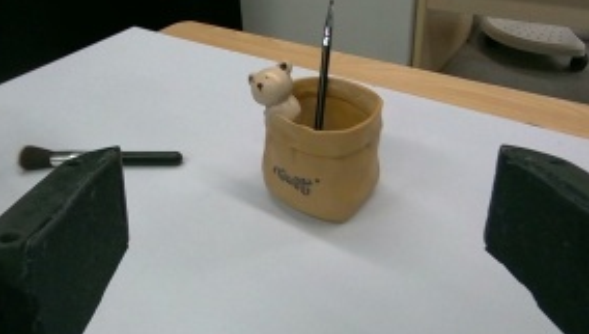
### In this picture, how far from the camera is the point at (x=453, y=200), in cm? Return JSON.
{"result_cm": 32.9}

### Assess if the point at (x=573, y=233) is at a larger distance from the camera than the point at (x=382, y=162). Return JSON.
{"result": false}

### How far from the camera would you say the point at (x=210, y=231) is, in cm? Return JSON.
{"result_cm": 31.6}

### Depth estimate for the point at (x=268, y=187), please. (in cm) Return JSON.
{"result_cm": 33.2}

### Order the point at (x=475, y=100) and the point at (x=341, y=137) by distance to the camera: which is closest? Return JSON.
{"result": "point at (x=341, y=137)"}

